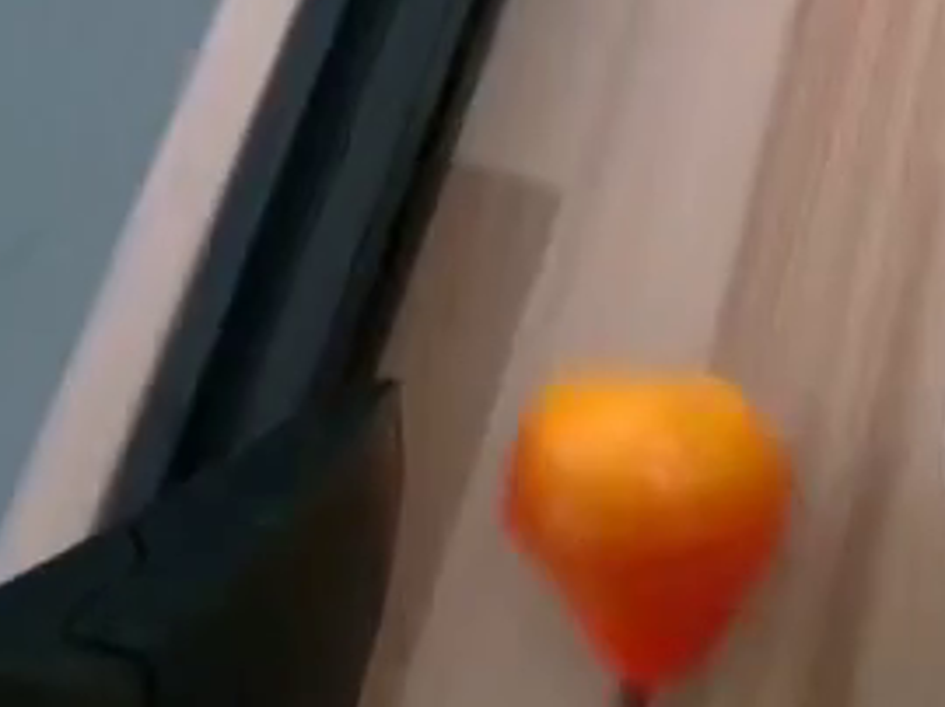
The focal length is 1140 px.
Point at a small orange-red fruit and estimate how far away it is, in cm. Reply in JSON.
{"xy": [649, 519], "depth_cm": 10.9}
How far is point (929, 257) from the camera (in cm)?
13.9
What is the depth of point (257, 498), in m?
0.078
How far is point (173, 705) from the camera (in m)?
0.061
